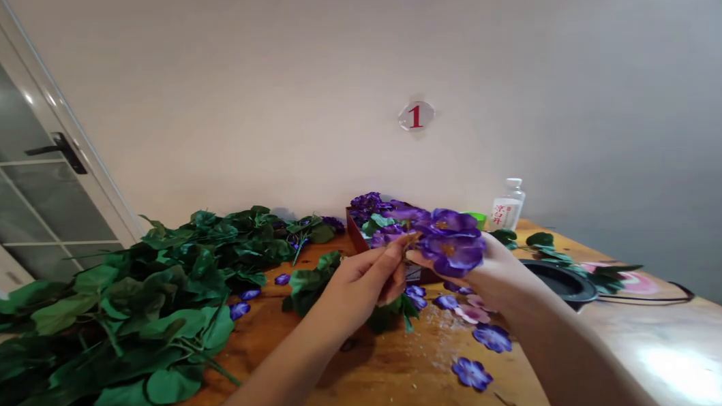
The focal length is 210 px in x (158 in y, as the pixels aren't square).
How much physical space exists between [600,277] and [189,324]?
77.4 centimetres

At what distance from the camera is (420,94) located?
0.603m

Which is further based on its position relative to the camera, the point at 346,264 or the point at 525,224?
the point at 525,224

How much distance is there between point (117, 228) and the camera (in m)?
0.741

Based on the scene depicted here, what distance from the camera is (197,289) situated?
347 millimetres

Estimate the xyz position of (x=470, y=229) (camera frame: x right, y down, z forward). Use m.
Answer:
(0.080, 0.026, 0.170)

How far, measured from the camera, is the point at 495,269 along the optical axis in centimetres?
17.8

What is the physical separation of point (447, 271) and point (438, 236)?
32 millimetres

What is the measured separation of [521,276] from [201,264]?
19.67 inches

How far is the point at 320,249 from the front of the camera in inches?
25.33

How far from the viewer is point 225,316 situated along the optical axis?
35.3 centimetres

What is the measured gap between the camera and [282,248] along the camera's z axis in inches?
22.00

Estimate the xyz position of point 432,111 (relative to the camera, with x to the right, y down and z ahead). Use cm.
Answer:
(19.6, -34.0, 62.7)

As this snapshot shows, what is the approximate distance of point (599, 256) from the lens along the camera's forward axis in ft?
1.982

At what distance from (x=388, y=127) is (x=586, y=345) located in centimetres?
63.7

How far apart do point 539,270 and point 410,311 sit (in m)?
0.276

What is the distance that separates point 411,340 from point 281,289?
11.03 inches

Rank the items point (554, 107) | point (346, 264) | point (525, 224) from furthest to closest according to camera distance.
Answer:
1. point (525, 224)
2. point (554, 107)
3. point (346, 264)

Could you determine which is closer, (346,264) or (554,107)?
(346,264)

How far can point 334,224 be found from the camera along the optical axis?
27.55 inches

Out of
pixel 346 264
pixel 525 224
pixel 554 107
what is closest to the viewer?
pixel 346 264

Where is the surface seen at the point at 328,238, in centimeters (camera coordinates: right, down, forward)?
(-10.3, 14.2, 64.3)
